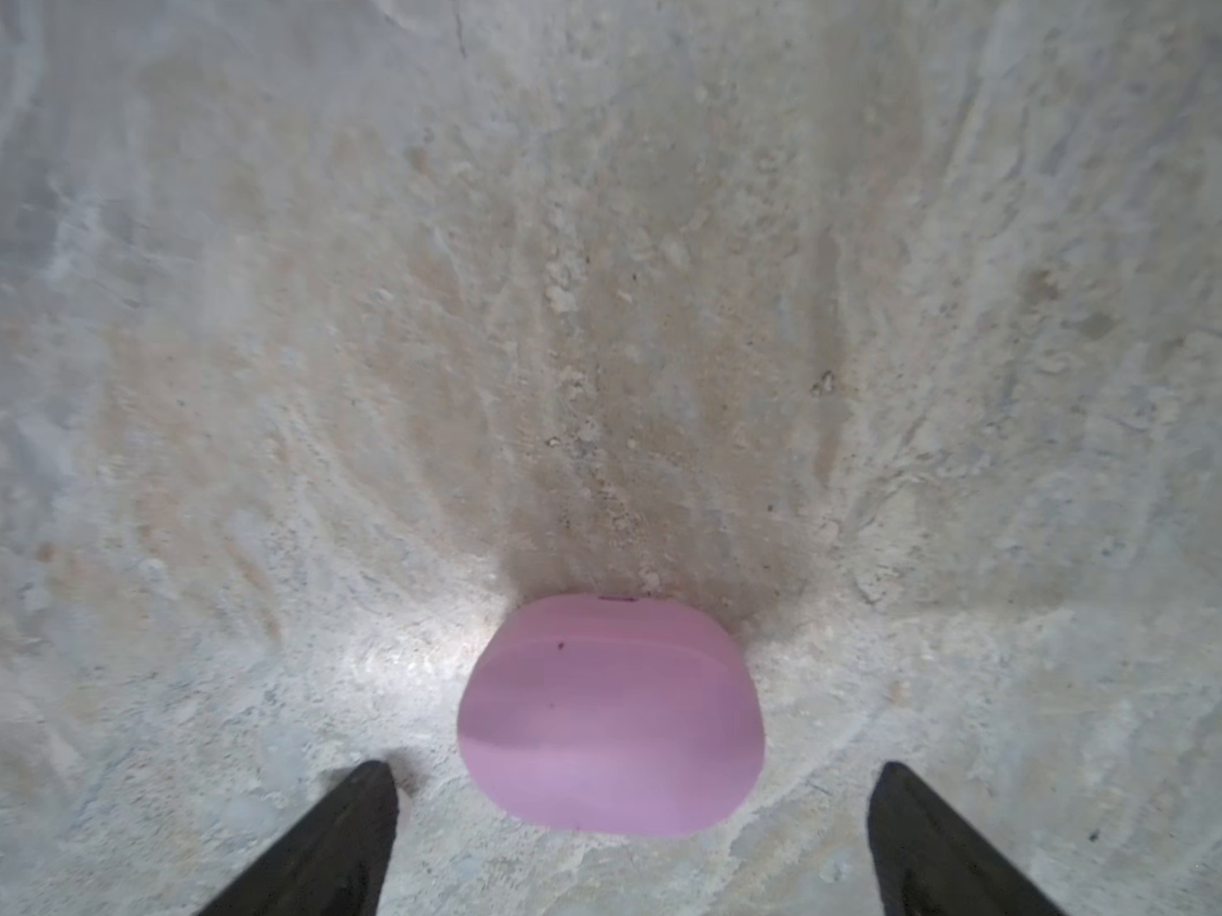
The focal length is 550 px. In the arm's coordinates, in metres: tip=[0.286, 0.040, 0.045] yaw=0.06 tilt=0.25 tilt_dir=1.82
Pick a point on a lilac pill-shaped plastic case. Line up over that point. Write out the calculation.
Lilac pill-shaped plastic case: at (610, 718)
Where the gripper would land: (630, 750)
Gap right in the image ≈ -0.004 m
Gap up in the image ≈ 0.006 m
Image right, in the arm's axes = (cos(yaw), sin(yaw)) = (cos(0.06), sin(0.06)) = (0.998, 0.060)
Image up, in the arm's axes = (-sin(yaw), cos(yaw)) = (-0.060, 0.998)
Move = gap right × image right + gap up × image up = -0.004 × (0.998, 0.060) + 0.006 × (-0.060, 0.998) = (-0.004, 0.006) m
Goal = tip + move = (0.286, 0.040) + (-0.004, 0.006) = (0.282, 0.046) m
Distance to move = √((-0.004)² + 0.006²) = 0.007 m
Lined up before the move (within 0.02 m)? 0.007 < 0.02, so yes
